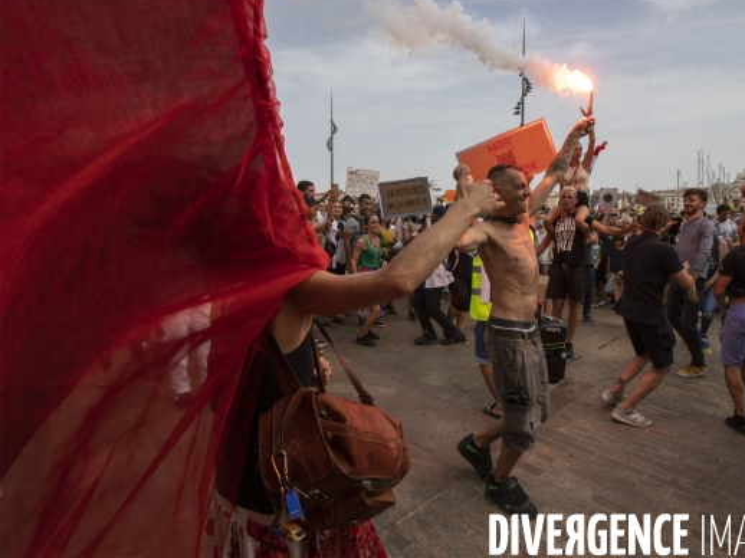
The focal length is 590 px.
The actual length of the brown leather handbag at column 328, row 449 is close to 49 cm.
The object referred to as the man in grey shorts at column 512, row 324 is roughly 167 cm long.
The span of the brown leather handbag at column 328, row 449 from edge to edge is 34 cm.
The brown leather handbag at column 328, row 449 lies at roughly 137 cm from the camera.
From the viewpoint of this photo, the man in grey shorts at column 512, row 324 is 288 cm away.
